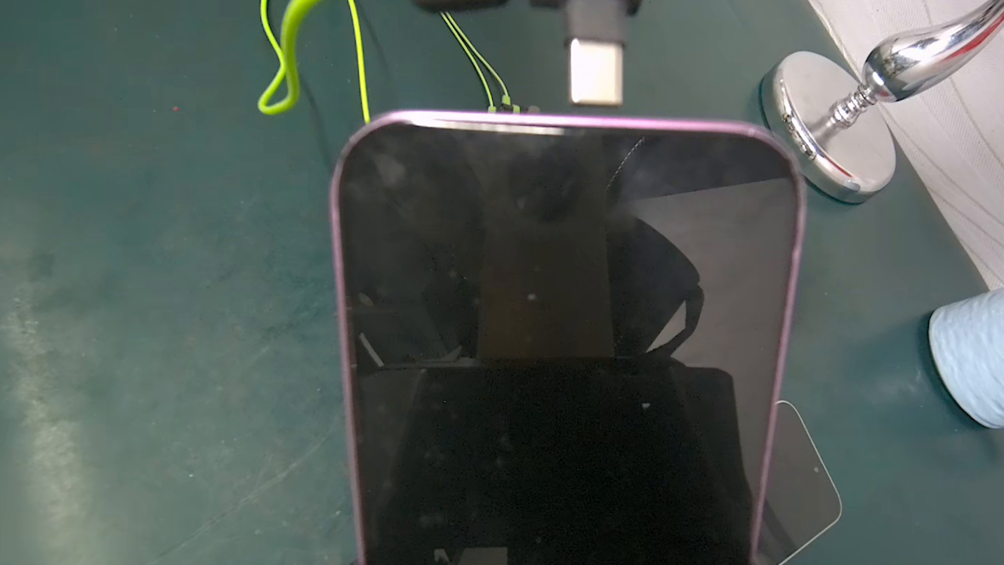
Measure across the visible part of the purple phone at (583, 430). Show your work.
Actual size ≈ 8.1 cm
Opposite edges: (349, 430), (771, 430)
Apparent size = 771 - 349 = 422 px
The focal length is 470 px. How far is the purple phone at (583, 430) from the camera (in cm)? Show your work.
Depth = focal length × actual size / apparent size = 470 × 8.1 / 422 = 9.0 cm
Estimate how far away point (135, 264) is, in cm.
19.6
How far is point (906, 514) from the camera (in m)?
0.33
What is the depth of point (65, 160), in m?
0.20
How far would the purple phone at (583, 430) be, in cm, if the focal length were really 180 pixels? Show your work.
Depth = focal length × actual size / apparent size = 180 × 8.1 / 422 = 3.5 cm
